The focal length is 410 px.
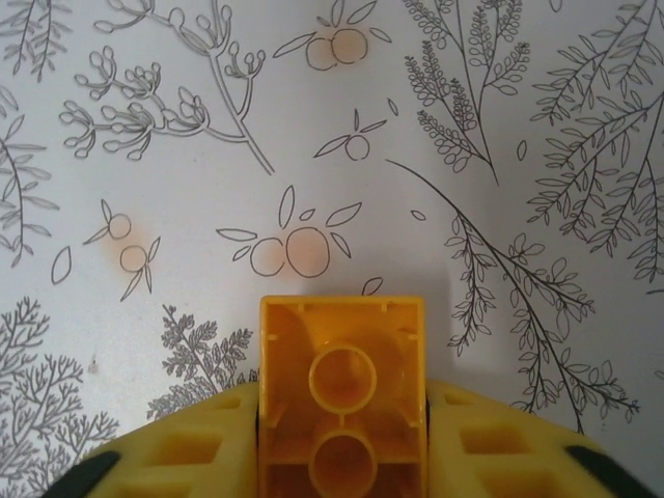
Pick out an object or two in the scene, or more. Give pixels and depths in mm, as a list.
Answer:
- orange-yellow brick (342,379): 82 mm

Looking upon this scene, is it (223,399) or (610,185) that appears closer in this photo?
(223,399)

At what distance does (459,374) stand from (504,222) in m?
0.040

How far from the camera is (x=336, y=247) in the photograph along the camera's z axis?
102 millimetres

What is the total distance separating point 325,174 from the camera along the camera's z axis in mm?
105

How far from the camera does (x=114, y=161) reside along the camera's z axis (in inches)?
4.07

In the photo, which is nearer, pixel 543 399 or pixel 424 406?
pixel 424 406

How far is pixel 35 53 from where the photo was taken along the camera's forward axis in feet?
0.350

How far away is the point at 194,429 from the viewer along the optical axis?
70 mm

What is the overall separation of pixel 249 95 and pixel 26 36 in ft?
0.203

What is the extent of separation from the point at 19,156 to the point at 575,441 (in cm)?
13.7

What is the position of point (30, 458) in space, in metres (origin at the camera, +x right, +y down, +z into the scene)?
(-0.071, 0.049, 0.093)

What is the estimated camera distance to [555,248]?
10.4 cm

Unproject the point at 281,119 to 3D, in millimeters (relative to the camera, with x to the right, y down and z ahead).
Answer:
(-14, -34, 107)

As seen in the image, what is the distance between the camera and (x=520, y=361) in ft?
0.328

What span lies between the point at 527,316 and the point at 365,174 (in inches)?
2.15

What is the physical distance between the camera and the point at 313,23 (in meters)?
0.111
